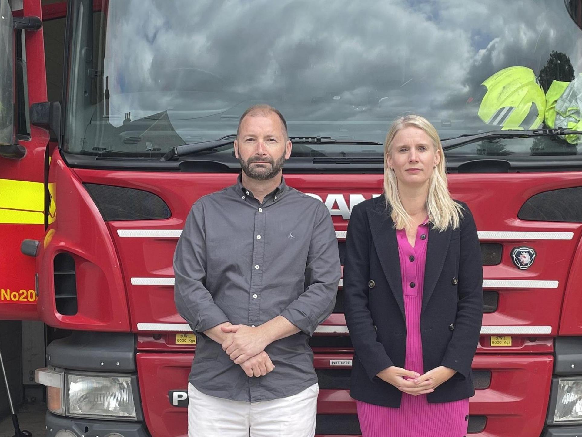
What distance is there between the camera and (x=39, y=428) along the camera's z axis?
5.74 metres

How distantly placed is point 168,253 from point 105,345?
48 centimetres

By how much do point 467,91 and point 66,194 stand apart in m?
1.71

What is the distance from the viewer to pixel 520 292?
2718 millimetres

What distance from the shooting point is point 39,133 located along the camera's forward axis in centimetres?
322

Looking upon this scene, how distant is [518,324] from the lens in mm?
2720

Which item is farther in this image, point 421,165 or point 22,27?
point 22,27

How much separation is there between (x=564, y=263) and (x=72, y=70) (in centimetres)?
219

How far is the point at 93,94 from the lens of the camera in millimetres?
2941

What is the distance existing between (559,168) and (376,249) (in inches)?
34.4

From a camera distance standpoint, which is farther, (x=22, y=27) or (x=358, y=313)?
(x=22, y=27)

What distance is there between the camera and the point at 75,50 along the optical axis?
2977mm

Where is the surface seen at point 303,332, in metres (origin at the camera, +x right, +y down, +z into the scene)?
(0.05, 0.41, 2.46)

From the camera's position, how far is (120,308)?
9.20 feet

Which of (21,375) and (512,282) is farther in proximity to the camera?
(21,375)

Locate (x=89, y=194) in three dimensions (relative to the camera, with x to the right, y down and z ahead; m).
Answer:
(-0.82, -0.10, 2.83)

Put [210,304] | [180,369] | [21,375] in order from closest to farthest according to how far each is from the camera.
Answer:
[210,304], [180,369], [21,375]

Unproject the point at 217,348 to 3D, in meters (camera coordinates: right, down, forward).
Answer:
(-0.26, 0.47, 2.47)

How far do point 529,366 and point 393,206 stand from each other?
2.98 ft

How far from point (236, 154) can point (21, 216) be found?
3.98ft

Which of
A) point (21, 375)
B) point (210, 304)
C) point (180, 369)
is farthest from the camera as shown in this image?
point (21, 375)

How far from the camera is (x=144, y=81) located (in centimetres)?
291

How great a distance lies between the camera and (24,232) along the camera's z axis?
3242mm
